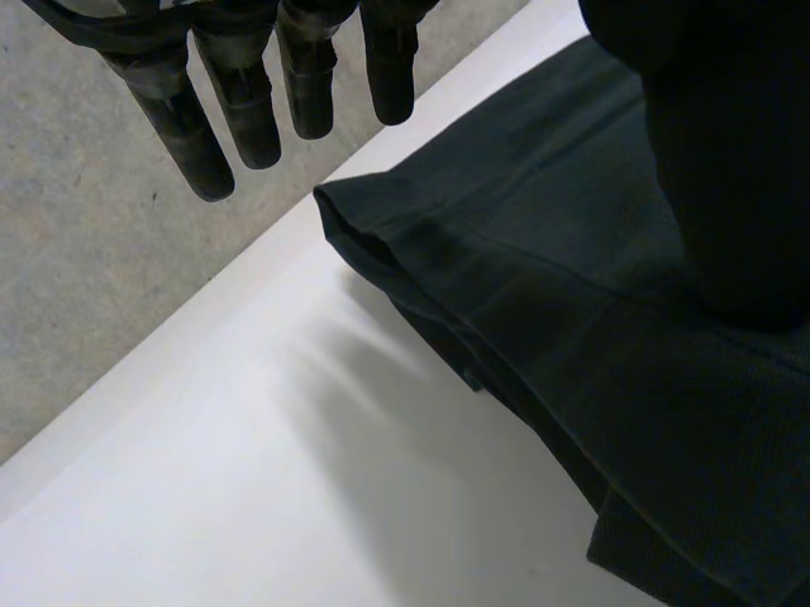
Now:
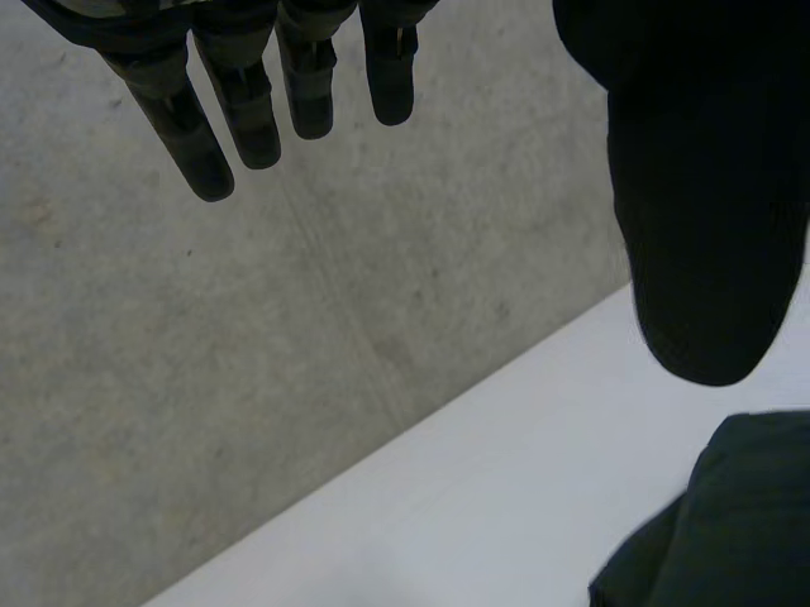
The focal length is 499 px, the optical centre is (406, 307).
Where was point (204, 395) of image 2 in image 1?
[112, 128]
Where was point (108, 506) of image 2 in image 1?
[47, 265]
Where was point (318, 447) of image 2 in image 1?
[264, 177]
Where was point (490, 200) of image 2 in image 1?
out of view
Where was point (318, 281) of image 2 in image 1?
out of view
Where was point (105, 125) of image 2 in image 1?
out of view
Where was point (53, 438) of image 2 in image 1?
out of view
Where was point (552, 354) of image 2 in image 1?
[508, 36]
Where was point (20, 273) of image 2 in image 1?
out of view
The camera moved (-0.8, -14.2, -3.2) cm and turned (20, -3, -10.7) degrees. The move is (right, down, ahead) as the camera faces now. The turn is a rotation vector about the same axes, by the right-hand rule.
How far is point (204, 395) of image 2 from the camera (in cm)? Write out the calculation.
Same point in image 1: (112, 128)
Lens distortion: small
Without the rotation = (112, 128) rotated by (-20, 3, 10.7) degrees = (185, 267)
Shift in y = 267 - 395 = -128 px
Pixels from centre = 267 - 307 = -40 px
Depth = (focal length * move down - pixels from centre * move ahead) / shift = (499 * (-14.2) - (-40) * (-3.2)) / (-128) = (-7085.8 - 128) / (-128) = -7213.8 / (-128) = 56.4 cm
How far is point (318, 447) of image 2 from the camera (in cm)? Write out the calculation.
Same point in image 1: (264, 177)
Lens distortion: small
Without the rotation = (264, 177) rotated by (-20, 3, 10.7) degrees = (306, 333)
Shift in y = 333 - 447 = -114 px
Pixels from centre = 333 - 307 = 26 px
Depth = (focal length * move down - pixels from centre * move ahead) / shift = (499 * (-14.2) - 26 * (-3.2)) / (-114) = (-7085.8 - (-83.2)) / (-114) = -7002.6 / (-114) = 61.4 cm
